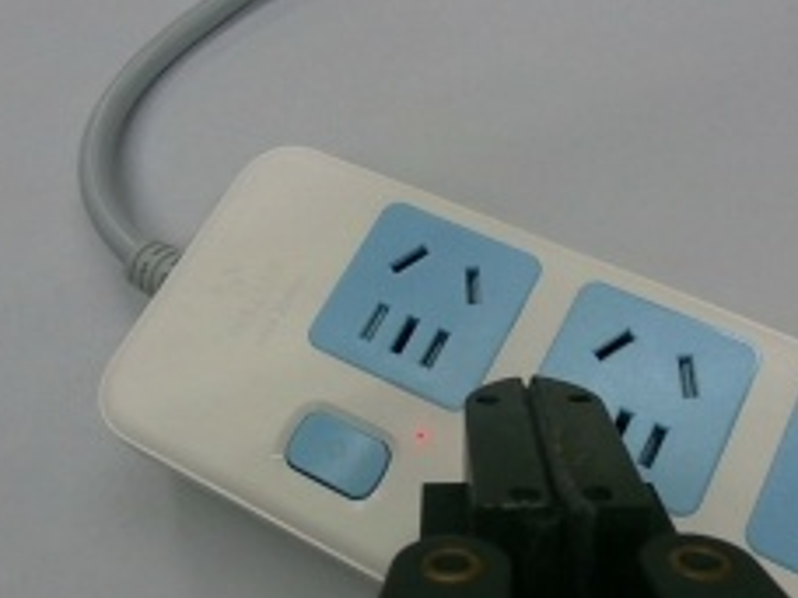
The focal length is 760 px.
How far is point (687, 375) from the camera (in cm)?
13.4
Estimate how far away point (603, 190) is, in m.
0.182
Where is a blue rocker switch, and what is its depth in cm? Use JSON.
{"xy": [337, 452], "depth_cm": 13.5}
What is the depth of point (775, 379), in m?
0.132
